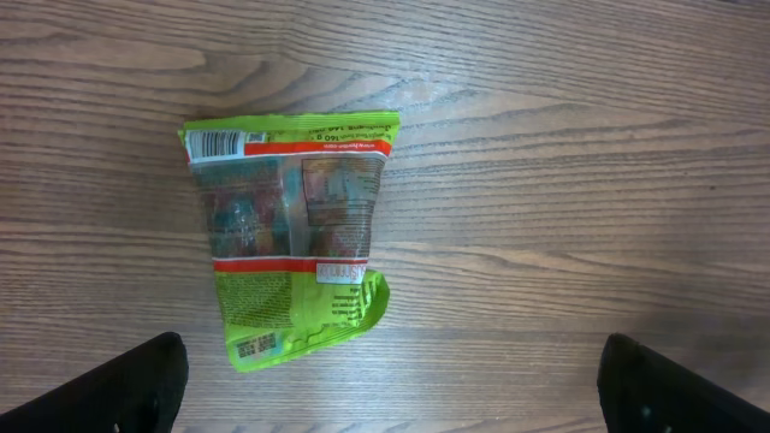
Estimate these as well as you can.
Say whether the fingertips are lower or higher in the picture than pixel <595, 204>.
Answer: lower
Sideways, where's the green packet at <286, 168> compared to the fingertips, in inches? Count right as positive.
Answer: -2.4
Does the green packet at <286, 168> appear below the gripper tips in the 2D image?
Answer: no
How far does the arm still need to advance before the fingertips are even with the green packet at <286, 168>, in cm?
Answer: 16.0
